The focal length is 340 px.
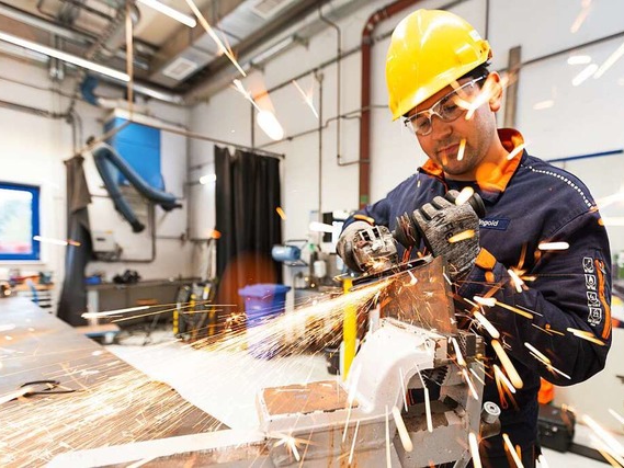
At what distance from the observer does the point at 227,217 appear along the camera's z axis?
536cm

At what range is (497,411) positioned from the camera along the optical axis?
2.75 ft

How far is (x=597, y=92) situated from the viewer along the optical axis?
2.86 meters

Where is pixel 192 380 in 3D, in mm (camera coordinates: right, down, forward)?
(-1314, 1610, 3653)

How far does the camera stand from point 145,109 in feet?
22.9

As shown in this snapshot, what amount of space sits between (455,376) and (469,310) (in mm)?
311

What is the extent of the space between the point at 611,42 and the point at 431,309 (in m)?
3.39

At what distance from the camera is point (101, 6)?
5007 mm

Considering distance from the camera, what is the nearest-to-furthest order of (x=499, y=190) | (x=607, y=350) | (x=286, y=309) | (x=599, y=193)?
1. (x=607, y=350)
2. (x=499, y=190)
3. (x=599, y=193)
4. (x=286, y=309)

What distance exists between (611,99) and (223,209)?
472 centimetres

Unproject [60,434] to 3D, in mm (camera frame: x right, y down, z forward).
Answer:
(-713, 569, 936)

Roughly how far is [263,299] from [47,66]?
5.27 metres

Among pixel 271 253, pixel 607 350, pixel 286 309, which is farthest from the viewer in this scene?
pixel 271 253

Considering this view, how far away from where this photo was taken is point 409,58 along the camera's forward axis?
1.14 metres

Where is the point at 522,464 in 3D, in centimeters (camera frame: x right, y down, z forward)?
(70, 77, 113)

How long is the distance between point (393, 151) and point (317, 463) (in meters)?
4.00

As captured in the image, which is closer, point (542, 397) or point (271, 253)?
point (542, 397)

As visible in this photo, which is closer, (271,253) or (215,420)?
(215,420)

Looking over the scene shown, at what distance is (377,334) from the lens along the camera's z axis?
2.76 ft

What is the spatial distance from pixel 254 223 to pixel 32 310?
3385mm

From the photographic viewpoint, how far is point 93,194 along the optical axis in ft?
20.9

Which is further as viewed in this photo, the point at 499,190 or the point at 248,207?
the point at 248,207

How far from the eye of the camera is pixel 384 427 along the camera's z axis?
0.71 m
